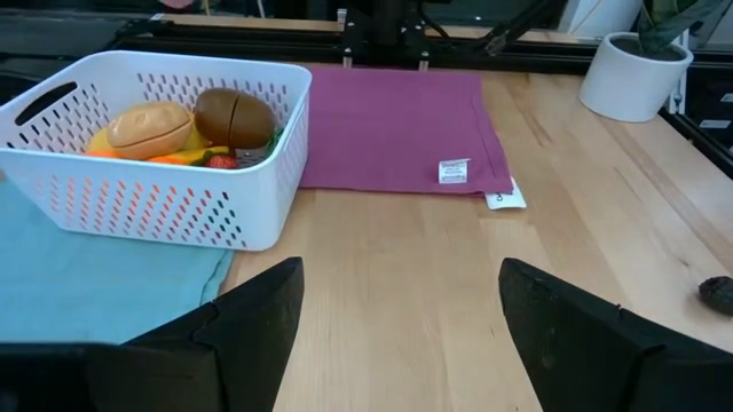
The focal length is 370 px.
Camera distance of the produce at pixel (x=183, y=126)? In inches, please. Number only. 11.1
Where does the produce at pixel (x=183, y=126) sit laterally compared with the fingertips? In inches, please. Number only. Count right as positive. -6.0
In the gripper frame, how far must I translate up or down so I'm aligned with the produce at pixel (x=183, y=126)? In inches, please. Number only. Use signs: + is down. -0.8
